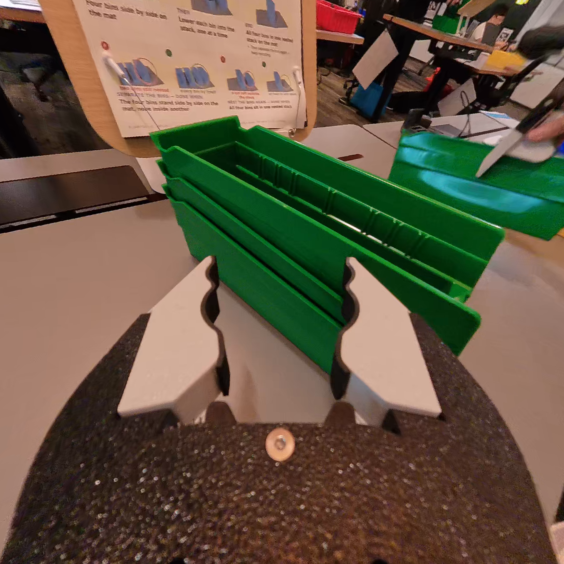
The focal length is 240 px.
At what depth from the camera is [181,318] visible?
88mm

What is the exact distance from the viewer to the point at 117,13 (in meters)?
0.242

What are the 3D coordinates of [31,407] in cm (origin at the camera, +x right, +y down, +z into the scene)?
(-21.3, 10.7, 20.1)

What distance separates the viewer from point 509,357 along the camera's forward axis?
0.326m

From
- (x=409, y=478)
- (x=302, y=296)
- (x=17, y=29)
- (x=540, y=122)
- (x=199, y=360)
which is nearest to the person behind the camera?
(x=409, y=478)

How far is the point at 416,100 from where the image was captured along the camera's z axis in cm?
344.3

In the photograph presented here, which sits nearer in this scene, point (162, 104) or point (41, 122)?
point (162, 104)

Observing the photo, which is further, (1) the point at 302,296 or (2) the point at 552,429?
(2) the point at 552,429

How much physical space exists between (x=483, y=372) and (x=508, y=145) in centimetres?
31.7

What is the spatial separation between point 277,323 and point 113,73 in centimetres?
32.5

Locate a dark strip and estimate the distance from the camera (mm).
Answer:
[70,192], 358 mm

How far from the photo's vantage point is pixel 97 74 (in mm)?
250

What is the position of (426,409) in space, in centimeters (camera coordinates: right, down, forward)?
(3.7, 3.2, 6.0)

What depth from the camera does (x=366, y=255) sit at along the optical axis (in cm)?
13.7

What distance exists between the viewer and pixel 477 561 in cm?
3.7

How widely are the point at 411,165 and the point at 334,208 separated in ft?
0.980

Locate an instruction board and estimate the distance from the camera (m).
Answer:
[195,61], 0.292 m

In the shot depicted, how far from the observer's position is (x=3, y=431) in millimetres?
189

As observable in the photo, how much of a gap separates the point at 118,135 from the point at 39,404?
0.939 feet
